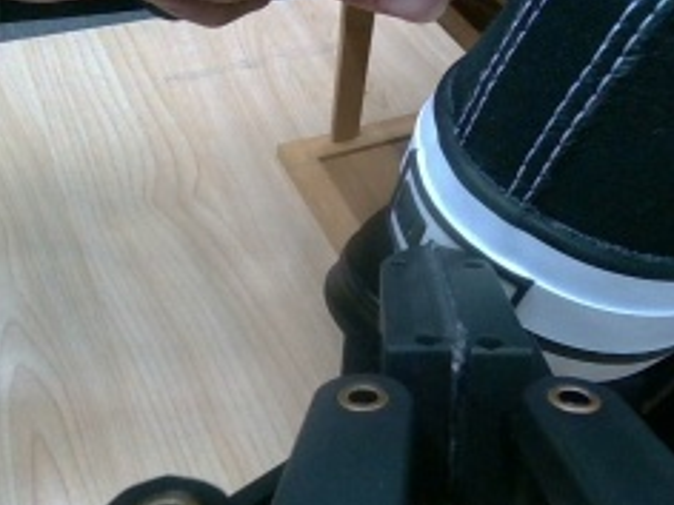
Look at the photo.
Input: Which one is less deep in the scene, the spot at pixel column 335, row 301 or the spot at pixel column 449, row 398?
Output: spot at pixel column 449, row 398
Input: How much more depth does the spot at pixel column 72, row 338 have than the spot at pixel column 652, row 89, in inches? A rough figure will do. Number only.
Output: 9
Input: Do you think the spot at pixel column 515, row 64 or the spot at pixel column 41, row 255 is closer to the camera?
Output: spot at pixel column 515, row 64
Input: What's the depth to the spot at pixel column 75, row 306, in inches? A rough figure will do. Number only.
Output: 13
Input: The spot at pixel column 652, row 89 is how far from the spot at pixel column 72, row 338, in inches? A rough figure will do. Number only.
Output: 12
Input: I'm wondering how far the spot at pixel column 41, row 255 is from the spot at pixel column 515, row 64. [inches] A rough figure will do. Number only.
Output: 12
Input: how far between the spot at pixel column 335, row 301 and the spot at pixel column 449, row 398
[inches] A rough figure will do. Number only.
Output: 9
